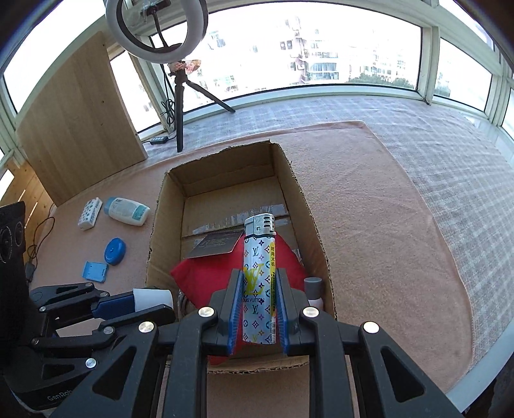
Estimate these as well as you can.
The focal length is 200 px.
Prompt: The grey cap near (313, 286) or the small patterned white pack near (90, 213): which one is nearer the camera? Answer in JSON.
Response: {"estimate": "grey cap"}

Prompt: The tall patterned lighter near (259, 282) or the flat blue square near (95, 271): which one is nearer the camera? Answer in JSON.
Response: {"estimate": "tall patterned lighter"}

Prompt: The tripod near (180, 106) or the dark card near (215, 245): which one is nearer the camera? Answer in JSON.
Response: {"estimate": "dark card"}

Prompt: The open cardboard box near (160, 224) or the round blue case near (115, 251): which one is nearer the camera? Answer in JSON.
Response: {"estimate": "open cardboard box"}

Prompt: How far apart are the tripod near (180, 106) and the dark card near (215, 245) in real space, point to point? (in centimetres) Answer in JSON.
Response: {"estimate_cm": 36.3}

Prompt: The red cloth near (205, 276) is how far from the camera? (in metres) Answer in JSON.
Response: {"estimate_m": 0.170}

